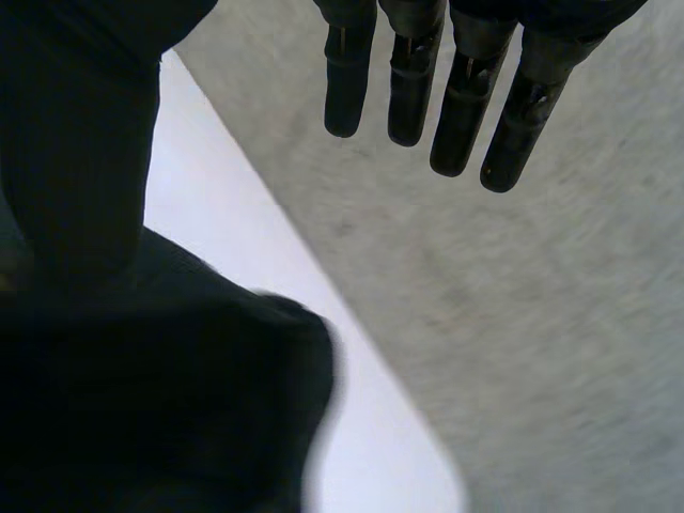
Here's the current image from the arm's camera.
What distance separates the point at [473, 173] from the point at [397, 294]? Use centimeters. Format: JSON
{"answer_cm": 21.5}
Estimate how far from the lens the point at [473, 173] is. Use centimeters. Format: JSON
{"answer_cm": 60.3}
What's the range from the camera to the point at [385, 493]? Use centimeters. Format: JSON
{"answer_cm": 47.9}
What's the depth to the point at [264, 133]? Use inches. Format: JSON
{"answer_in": 27.9}
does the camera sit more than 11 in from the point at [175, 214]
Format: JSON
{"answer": true}
